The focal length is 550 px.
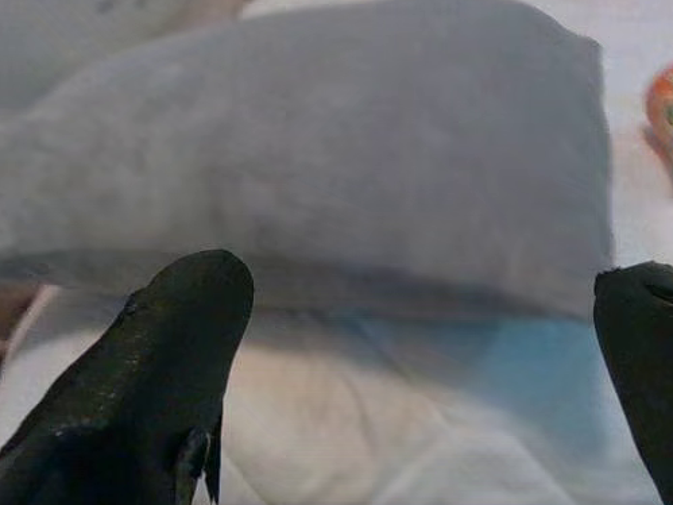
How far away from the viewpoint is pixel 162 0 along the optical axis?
71.1 cm

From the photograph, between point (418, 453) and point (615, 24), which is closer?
point (418, 453)

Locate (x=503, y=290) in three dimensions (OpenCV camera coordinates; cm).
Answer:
(6.9, 1.6, 22.1)

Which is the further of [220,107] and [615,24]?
[615,24]

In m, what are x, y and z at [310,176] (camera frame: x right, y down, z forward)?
(-0.012, -0.036, 0.260)

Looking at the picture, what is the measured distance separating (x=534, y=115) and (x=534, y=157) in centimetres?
2.7

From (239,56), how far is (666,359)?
0.28 metres

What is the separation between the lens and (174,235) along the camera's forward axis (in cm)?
29.9

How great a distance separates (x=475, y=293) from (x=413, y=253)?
0.03m

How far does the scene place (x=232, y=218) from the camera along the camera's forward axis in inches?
10.97

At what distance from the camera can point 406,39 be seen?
0.932 ft

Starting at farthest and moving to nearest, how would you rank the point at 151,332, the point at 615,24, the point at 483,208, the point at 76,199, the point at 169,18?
the point at 169,18
the point at 615,24
the point at 76,199
the point at 483,208
the point at 151,332

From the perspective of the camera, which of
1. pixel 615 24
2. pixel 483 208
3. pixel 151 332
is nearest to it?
pixel 151 332

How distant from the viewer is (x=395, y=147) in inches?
9.81

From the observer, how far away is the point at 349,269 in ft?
0.85

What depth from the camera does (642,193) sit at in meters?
0.36

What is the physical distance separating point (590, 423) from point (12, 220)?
354 mm

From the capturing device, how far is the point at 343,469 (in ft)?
1.06

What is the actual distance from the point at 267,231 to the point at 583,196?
14.9cm

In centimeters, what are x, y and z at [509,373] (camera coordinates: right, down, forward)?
(10.0, 7.0, 31.1)

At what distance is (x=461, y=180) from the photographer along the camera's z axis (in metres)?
0.23

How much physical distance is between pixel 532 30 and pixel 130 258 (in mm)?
264

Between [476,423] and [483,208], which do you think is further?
[476,423]
